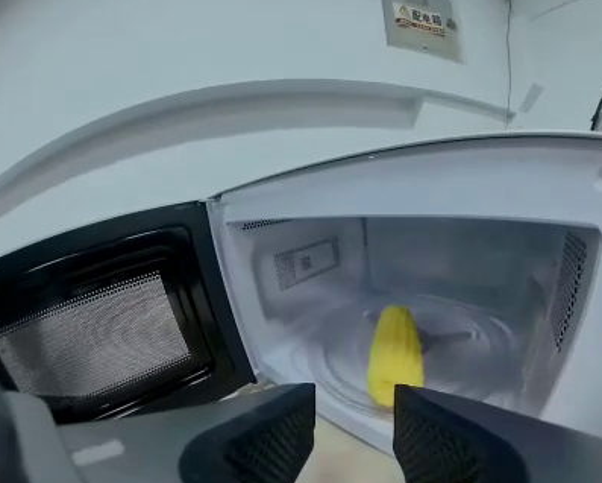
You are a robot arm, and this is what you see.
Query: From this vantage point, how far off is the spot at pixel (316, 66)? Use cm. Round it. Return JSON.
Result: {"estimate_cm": 85}
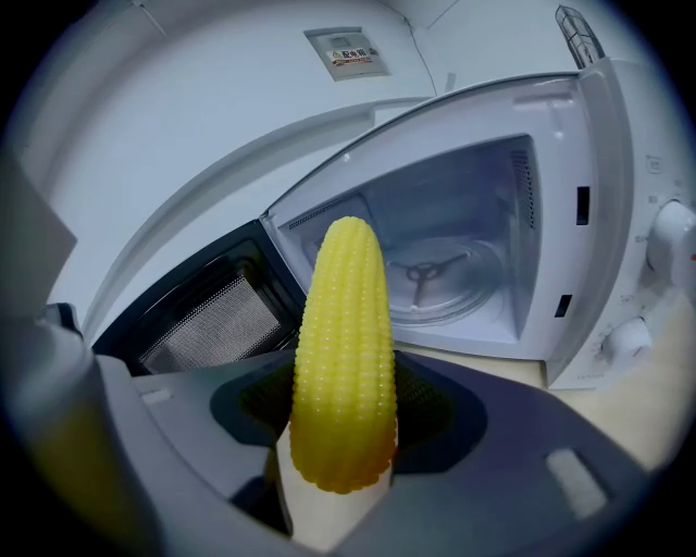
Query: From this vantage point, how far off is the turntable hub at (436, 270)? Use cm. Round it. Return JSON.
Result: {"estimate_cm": 27}
